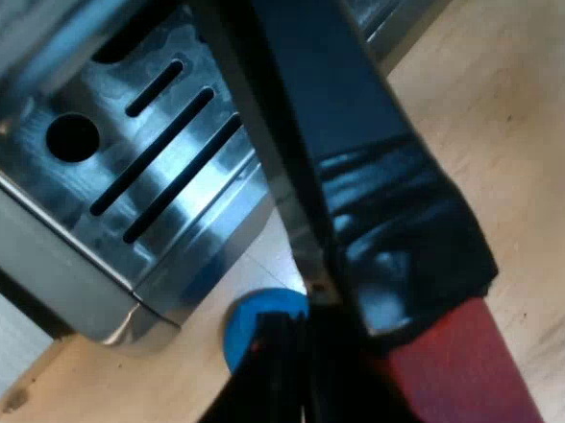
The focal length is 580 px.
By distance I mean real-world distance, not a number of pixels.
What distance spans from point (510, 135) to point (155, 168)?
7.66 inches

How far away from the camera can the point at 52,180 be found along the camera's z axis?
0.21 meters

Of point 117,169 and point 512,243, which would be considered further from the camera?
point 512,243

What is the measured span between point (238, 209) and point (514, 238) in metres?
0.16

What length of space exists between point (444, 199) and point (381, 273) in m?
0.02

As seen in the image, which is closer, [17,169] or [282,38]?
[282,38]

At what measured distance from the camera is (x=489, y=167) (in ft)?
1.01

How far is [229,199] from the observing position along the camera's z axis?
8.94 inches

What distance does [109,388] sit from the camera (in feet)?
0.85

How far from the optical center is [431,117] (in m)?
0.31

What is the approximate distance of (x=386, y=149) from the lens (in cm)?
9.9

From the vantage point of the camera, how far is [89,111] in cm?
22.0

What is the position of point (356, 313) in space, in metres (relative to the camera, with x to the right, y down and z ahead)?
(0.011, 0.016, 0.091)

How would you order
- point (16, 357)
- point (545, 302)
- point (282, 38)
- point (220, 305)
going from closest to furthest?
point (282, 38), point (16, 357), point (220, 305), point (545, 302)

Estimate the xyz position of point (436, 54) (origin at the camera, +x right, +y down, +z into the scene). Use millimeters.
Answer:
(82, -84, 312)

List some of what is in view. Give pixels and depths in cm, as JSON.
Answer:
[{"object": "wooden table", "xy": [512, 120], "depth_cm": 31.5}, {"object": "blue tamper", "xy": [242, 320], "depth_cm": 26.0}]

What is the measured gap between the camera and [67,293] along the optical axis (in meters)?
0.21

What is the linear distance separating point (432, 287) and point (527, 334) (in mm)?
235
